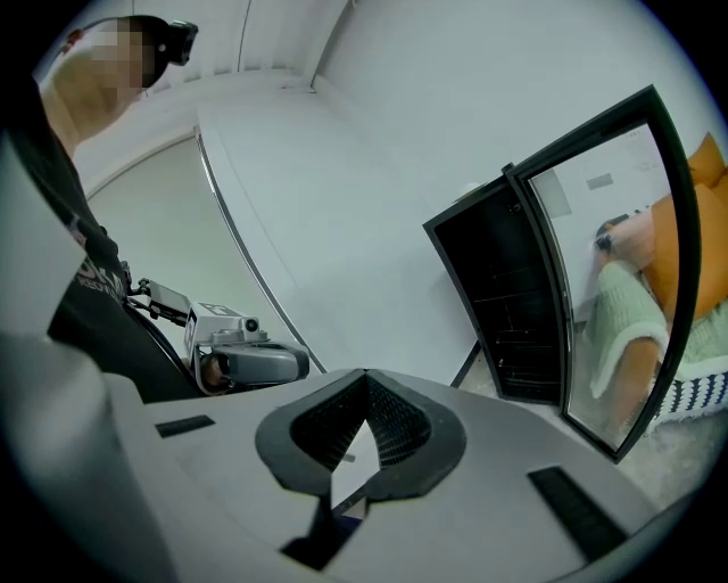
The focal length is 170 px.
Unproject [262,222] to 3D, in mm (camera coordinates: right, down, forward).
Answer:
(-444, -279, 654)

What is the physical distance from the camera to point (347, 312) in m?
0.766

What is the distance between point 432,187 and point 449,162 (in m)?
0.190

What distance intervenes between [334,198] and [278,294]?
1.876 feet

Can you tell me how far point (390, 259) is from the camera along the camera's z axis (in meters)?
0.941

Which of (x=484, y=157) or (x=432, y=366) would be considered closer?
(x=484, y=157)

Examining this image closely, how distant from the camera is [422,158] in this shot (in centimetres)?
90.8

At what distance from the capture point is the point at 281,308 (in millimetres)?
642

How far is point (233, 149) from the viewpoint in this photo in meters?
0.618

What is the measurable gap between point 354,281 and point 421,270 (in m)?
0.465

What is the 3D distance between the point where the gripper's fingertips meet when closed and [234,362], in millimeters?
110

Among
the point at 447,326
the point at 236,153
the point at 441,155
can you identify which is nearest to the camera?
the point at 236,153

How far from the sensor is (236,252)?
72.8cm

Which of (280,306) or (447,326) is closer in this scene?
(280,306)

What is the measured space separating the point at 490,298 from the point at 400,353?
52.2 cm

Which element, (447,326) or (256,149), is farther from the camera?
(447,326)

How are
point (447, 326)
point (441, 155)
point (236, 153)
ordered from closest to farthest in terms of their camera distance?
1. point (236, 153)
2. point (441, 155)
3. point (447, 326)

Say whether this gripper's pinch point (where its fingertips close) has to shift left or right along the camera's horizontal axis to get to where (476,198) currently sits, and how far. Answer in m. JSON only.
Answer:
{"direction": "right", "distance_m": 0.356}

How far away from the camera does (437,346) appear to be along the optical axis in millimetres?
986

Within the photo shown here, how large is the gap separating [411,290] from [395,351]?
1.143 ft

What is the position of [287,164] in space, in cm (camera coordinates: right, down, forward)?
(-41.1, -64.8, 75.1)

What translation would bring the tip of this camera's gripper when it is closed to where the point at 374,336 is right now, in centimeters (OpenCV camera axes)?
(5.4, 18.5, 70.0)

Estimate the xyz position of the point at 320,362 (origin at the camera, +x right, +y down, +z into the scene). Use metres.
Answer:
(-0.186, 0.315, 0.669)

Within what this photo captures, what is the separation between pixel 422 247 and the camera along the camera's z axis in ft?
3.544

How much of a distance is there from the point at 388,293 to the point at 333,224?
0.445 meters

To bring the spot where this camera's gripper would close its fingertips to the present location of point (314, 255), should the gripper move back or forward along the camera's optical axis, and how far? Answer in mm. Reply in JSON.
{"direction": "forward", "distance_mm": 636}

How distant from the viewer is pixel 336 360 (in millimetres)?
699
